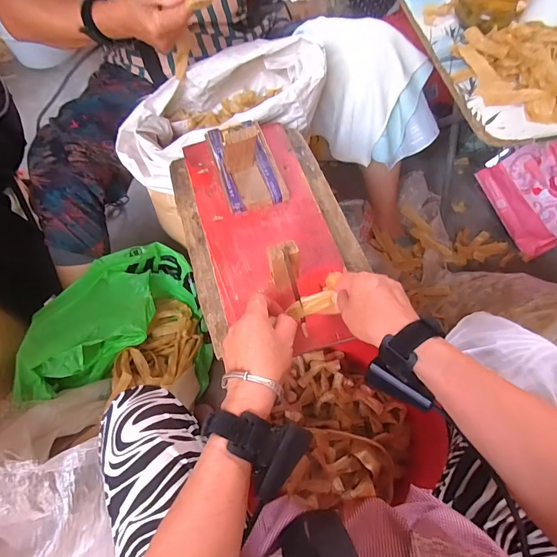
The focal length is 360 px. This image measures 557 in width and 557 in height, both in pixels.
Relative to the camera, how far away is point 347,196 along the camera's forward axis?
110.2 cm

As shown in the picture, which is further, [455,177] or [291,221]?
[455,177]

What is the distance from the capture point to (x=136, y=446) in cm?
39.4

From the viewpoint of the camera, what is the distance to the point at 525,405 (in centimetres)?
27.9

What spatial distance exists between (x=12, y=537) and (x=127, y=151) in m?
0.668

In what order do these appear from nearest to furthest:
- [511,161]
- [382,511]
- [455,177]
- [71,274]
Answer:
[382,511] → [71,274] → [511,161] → [455,177]

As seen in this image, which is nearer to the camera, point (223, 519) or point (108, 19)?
point (223, 519)

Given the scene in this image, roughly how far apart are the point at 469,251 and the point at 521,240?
144 mm

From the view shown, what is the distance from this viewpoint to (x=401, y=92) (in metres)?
0.679

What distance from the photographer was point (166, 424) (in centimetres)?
41.4

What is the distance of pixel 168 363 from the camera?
855 millimetres

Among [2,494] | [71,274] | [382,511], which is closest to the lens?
[382,511]

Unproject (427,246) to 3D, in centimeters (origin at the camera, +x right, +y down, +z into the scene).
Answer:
(37.8, -8.0, 90.5)

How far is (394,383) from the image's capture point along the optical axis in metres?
0.363

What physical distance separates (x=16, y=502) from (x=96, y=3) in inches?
27.78

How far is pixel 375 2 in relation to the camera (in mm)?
1014

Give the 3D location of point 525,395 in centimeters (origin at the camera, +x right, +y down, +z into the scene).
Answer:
(19.7, 9.3, 28.6)

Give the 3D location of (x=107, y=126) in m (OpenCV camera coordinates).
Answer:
(-0.335, -0.297, 0.702)

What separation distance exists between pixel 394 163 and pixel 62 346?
79.5cm

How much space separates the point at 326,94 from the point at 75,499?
32.78 inches

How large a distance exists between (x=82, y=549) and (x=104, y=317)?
39.6 cm

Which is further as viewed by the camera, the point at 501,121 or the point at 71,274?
the point at 71,274

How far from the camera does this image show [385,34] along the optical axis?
0.659 meters
